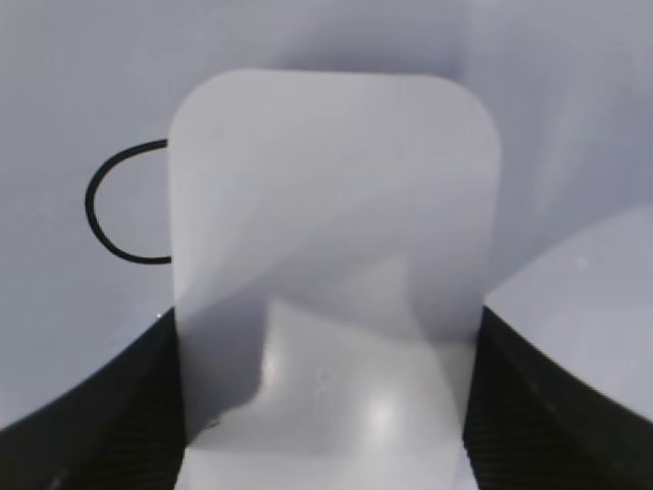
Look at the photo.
(1) How far back from the lens is pixel (282, 27) in centimeters? Answer in a sentence.
Solution: In this image, the depth of pixel (282, 27) is roughly 12.3 centimetres.
(2) Which is at less depth: pixel (445, 25) or pixel (266, 290)? Answer in a sentence.
Solution: Between pixel (445, 25) and pixel (266, 290), the one more in the foreground is pixel (266, 290).
(3) Is pixel (550, 233) nearer than 20 centimetres to the camera or not? Reply YES or NO.
Solution: YES
(4) Quick check: how far is pixel (124, 444) from pixel (77, 14) in centimeters? Answer in a sentence.
Solution: A straight line from pixel (124, 444) to pixel (77, 14) would be 10.1 centimetres long.
(5) Camera-to-pixel (77, 14) range in centimeters? Answer in a sentence.
Solution: In this image, the depth of pixel (77, 14) is roughly 12.3 centimetres.
(6) Pixel (459, 238) and pixel (445, 25): distance in centimeters? Answer in a sentence.
Solution: The vector from pixel (459, 238) to pixel (445, 25) has a length of 5.8 centimetres.
(7) Give me the depth of pixel (459, 238). Use centimeters. Answer in a sentence.
Solution: Pixel (459, 238) is at a depth of 9.6 centimetres.
(8) Please give distance of pixel (266, 290) from pixel (282, 27). Use centimeters. Answer in a sentence.
Solution: The distance separating pixel (266, 290) and pixel (282, 27) is roughly 6.6 centimetres.
